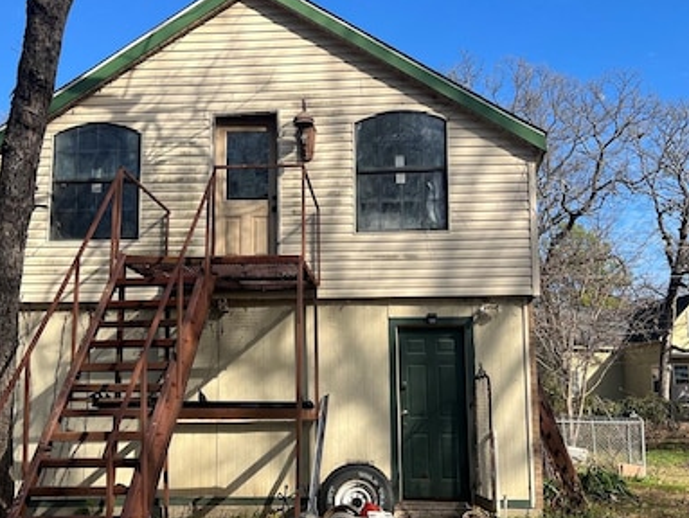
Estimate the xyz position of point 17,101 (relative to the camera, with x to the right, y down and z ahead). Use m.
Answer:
(-3.29, -1.58, 7.61)

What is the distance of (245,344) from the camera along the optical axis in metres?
9.94

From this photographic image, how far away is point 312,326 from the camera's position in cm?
1002

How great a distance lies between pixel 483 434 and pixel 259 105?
5.25 meters

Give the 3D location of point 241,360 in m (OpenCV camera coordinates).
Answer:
(-1.34, 1.33, 9.91)

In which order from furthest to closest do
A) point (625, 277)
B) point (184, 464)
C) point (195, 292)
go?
point (625, 277)
point (184, 464)
point (195, 292)

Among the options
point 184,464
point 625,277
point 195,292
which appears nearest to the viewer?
point 195,292

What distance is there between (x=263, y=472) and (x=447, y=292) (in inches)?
130

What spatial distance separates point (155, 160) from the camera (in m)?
10.3

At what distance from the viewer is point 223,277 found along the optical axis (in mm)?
8938

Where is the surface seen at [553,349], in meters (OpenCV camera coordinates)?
(6.00, 2.63, 22.28)

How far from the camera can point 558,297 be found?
83.9ft

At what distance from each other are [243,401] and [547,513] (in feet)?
13.6

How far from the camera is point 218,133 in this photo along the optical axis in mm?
10474

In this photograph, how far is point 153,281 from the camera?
8369 millimetres

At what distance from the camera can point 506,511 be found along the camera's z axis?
9.57 meters

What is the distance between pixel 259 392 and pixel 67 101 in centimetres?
469

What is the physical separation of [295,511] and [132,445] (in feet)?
9.94

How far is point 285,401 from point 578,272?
19425mm

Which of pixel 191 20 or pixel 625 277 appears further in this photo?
pixel 625 277

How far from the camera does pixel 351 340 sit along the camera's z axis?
9.93 m

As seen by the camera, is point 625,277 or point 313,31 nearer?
point 313,31

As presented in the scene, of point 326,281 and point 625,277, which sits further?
point 625,277
